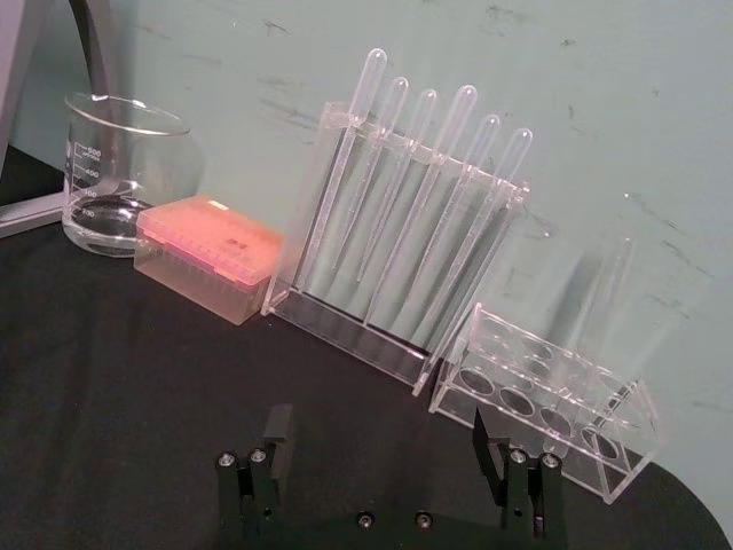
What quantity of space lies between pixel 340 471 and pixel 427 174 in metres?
0.23

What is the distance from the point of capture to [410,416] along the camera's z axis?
35.1 centimetres

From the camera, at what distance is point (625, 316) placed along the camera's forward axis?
1.231ft

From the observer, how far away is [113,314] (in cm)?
33.2

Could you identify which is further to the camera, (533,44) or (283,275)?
(283,275)

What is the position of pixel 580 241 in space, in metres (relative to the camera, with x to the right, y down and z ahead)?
(0.176, -0.028, 0.365)

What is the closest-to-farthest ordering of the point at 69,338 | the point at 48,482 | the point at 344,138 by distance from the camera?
the point at 48,482 → the point at 69,338 → the point at 344,138

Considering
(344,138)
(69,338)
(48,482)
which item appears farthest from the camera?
(344,138)

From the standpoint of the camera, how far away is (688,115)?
313 mm

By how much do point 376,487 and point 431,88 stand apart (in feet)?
0.97

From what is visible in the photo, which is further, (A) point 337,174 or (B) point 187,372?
(A) point 337,174

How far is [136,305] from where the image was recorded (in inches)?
13.78

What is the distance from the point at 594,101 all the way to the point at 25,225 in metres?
0.46

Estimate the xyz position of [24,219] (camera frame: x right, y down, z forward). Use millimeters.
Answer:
(-284, -47, 374)

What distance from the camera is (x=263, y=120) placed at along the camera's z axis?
41.0 cm

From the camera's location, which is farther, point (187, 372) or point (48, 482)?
point (187, 372)

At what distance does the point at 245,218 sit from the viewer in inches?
17.00

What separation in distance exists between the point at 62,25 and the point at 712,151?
0.57 m

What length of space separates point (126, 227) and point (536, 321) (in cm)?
36.5

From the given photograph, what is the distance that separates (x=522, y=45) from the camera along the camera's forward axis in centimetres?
32.8

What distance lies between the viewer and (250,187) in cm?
43.7

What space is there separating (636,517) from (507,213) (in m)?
0.25

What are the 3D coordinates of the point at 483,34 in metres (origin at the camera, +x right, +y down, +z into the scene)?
(0.089, -0.179, 0.333)
